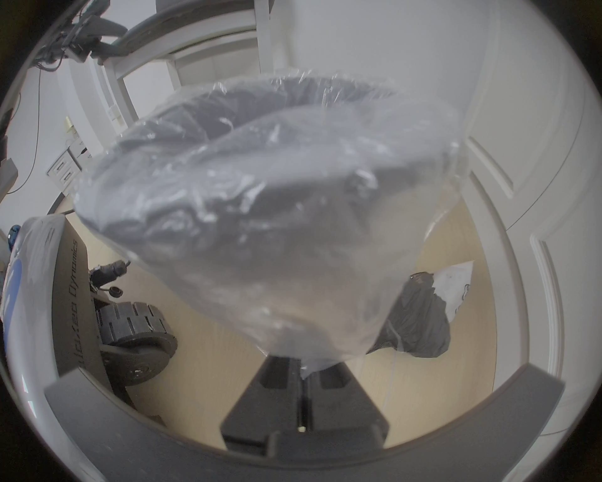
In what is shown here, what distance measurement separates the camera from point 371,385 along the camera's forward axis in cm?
20.0

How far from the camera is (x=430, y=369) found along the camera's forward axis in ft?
0.608

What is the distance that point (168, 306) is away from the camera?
0.279m

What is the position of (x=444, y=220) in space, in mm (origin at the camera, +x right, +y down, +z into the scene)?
(383, -57, 346)

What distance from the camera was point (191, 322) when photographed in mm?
269

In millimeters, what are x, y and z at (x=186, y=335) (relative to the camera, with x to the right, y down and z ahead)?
(-234, 191, 258)

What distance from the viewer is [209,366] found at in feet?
0.756

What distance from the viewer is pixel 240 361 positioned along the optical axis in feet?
0.780

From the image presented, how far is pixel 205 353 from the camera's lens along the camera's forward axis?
24.2 cm

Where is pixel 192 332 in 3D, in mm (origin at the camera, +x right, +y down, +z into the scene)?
(-217, 181, 260)

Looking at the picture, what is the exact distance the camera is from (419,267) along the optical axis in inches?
11.81

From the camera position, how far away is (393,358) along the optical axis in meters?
0.220
